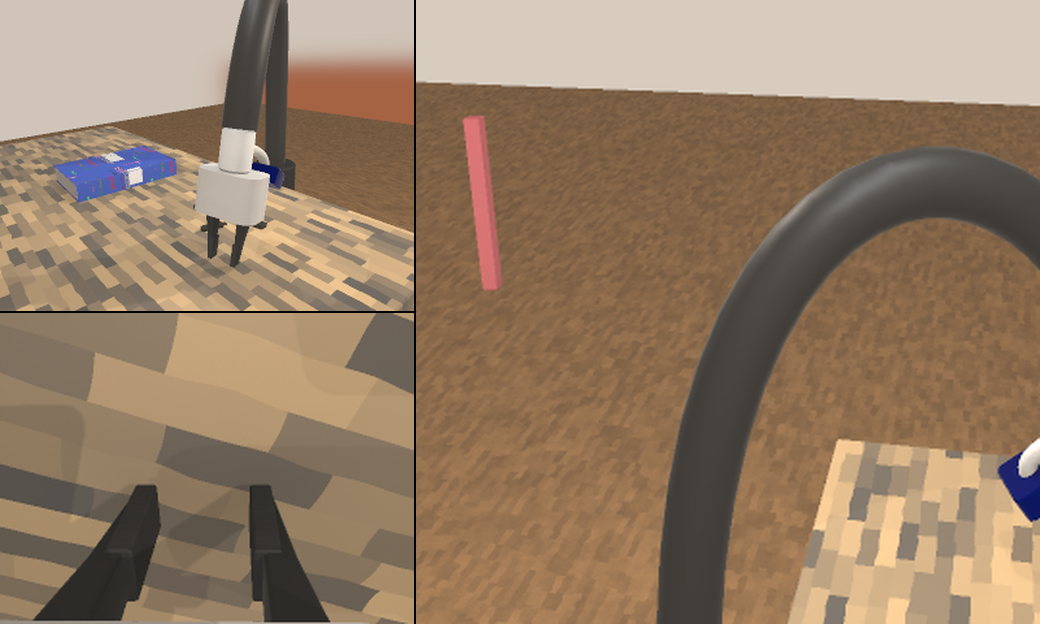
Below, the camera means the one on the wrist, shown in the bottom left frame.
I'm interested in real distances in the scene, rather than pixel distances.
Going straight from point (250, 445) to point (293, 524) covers 3.5 centimetres.
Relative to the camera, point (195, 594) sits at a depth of 15.3 centimetres.
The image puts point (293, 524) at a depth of 12.2 centimetres.
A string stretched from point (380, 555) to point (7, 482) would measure 12.7 centimetres.
